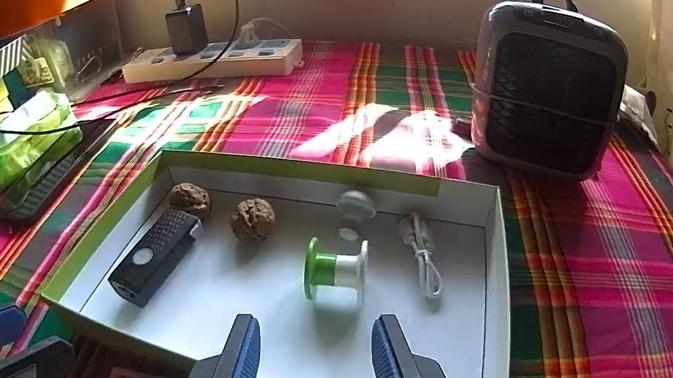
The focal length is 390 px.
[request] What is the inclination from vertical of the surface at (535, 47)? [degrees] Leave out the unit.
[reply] 6
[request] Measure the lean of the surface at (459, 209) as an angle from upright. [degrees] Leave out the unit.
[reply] 3
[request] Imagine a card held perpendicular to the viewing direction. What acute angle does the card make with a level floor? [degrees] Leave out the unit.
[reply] 51
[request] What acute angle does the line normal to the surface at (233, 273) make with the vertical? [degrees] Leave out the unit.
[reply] 1
